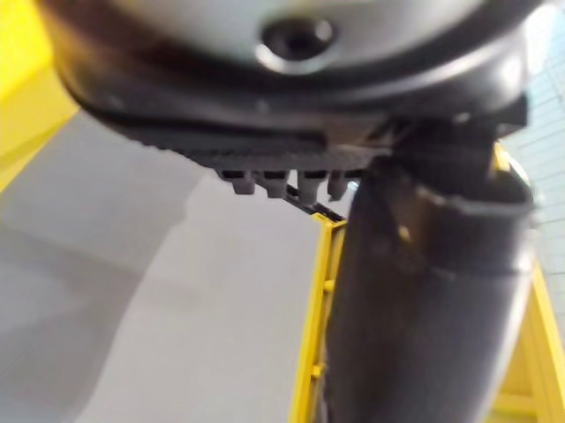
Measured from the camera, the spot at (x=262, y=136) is 54 mm away.
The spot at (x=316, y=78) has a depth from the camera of 43 mm.
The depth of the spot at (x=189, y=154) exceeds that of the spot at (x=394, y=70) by 22 mm.
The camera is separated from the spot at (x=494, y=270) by 44 mm.
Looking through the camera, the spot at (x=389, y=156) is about 55 mm away.
